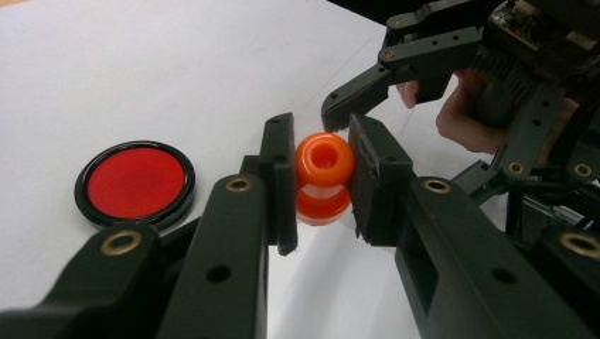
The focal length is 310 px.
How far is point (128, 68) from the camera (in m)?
0.275
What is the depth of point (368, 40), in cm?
41.2
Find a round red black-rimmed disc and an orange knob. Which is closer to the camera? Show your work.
Round red black-rimmed disc: at (136, 181), depth ≈ 19.1 cm
Orange knob: at (323, 151), depth ≈ 10.1 cm
Compare the depths: 10.1 < 19.1
Answer: orange knob
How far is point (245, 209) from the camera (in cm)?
6.6
